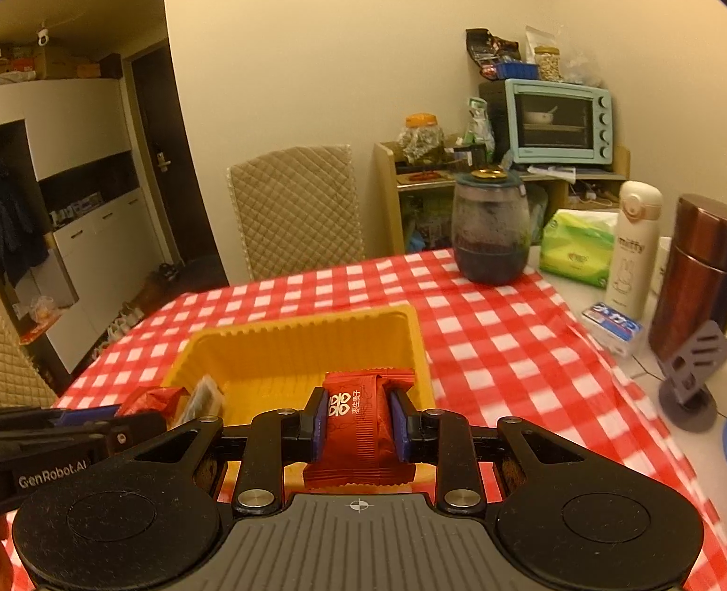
Input: By how much does the camera's distance to the spot at pixel (367, 213) exceed its distance to the spot at pixel (538, 541)? [cm]
Output: around 135.8 cm
Input: Is the yellow ribbed tray at (266, 345) less than 30 cm away from where the picture was taken?
Output: no
Input: How far is the spot at pixel (187, 406) from where the picture was taken? [cm]
Output: around 31.8 cm
Input: Check: the spot at pixel (579, 493) nearer than 12 cm to camera?
Output: yes
